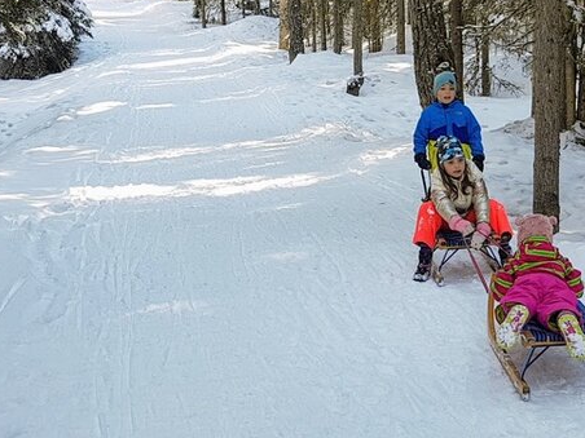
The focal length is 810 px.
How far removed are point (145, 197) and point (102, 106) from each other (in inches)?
409

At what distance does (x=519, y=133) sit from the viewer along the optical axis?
14718 mm

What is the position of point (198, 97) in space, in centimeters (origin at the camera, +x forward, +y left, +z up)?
(2266, 261, 341)

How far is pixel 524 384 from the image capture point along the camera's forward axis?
17.0 ft

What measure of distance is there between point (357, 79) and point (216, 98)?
3.91 m

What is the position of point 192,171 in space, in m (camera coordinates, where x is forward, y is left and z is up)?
(13.64, 1.68, 0.81)

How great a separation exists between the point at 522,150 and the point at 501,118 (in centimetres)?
635

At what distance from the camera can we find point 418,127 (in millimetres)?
8648

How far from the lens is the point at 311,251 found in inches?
351

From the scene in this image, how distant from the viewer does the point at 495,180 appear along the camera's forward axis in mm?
12160

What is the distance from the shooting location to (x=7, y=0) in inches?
720

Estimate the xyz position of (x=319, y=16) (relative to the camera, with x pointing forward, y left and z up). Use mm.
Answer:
(44139, -1488, 11137)

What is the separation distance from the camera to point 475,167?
8057mm

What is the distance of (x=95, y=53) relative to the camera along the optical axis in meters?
36.8

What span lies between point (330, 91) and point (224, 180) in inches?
383

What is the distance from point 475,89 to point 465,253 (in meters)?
17.6

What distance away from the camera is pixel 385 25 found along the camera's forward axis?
37291 millimetres
